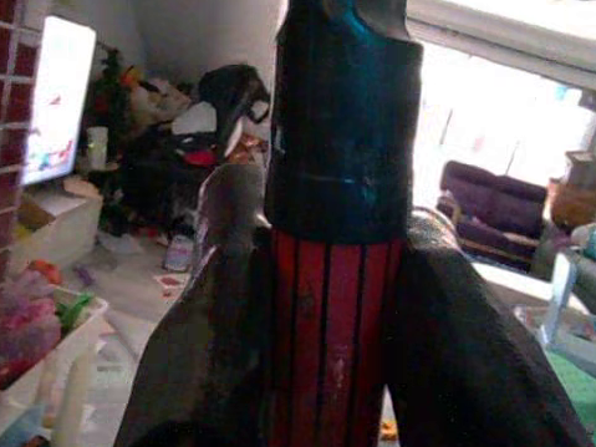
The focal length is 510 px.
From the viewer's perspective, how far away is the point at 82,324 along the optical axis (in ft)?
3.322

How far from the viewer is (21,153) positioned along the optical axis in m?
0.534

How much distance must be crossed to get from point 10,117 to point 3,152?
36mm

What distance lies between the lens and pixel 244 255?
0.076m

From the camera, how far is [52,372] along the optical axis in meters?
0.917

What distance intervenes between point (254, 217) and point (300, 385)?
2.8 cm

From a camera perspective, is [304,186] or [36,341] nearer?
[304,186]

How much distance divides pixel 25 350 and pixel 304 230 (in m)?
0.928

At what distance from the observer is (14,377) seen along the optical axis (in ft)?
2.778

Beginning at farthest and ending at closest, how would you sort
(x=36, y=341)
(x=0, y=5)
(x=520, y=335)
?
1. (x=36, y=341)
2. (x=0, y=5)
3. (x=520, y=335)

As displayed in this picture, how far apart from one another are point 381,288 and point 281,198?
0.066 ft

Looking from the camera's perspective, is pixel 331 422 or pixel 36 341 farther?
pixel 36 341

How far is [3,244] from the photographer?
1.816 ft

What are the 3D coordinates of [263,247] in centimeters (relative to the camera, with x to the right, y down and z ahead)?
(-0.5, 0.4, 7.9)

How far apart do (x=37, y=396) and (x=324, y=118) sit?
983 millimetres

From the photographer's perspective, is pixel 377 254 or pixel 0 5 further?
pixel 0 5

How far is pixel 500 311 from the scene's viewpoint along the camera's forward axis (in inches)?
2.83

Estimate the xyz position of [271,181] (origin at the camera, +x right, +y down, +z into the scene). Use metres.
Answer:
(-0.004, -0.006, 0.076)

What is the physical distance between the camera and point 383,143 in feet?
0.231

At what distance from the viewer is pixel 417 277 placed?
0.079 metres

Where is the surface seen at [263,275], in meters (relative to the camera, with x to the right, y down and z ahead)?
(-0.005, 0.008, 0.075)

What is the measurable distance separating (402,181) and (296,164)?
1.6 centimetres

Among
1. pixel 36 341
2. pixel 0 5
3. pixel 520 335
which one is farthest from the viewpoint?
pixel 36 341
